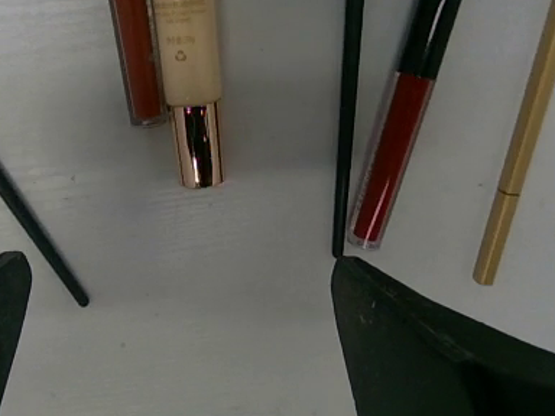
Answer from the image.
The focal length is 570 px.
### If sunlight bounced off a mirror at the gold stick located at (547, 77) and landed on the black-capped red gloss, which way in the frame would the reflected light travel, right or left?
left

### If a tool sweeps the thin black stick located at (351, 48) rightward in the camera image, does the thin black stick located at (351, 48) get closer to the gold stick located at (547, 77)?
yes

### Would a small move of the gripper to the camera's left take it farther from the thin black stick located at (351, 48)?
yes

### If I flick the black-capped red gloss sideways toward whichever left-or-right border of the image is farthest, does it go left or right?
left

